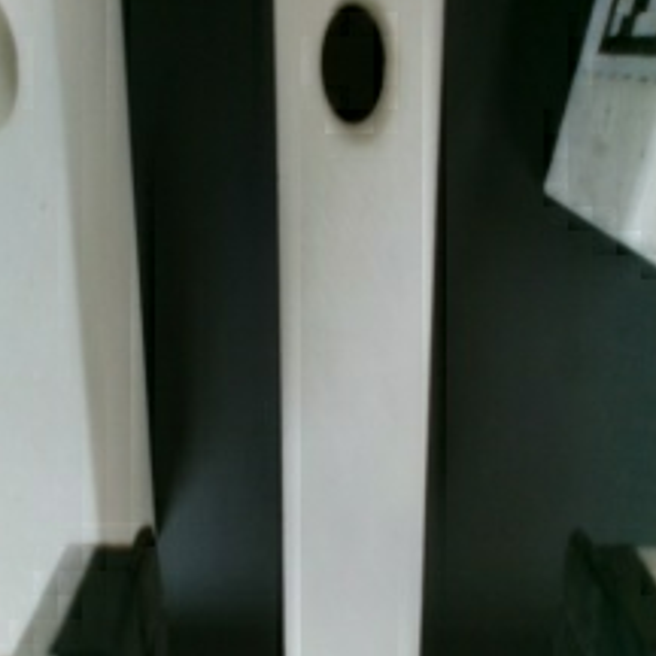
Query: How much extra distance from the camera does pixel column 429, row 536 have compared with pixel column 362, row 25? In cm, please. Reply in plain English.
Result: Pixel column 429, row 536 is farther from the camera than pixel column 362, row 25 by 2.4 centimeters.
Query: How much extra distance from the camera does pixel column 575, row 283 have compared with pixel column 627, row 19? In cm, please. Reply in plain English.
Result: Pixel column 575, row 283 is farther from the camera than pixel column 627, row 19 by 2.5 centimeters.
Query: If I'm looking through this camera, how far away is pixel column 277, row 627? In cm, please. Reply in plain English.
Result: Seen from the camera, pixel column 277, row 627 lies at a depth of 14.2 centimeters.
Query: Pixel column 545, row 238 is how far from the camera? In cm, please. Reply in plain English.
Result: Pixel column 545, row 238 appears at a camera distance of 12.3 centimeters.
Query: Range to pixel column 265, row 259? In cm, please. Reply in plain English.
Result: The distance between the camera and pixel column 265, row 259 comes out to 12.5 centimeters.
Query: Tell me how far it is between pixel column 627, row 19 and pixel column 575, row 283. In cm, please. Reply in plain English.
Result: distance from pixel column 627, row 19 to pixel column 575, row 283 is roughly 3.9 centimeters
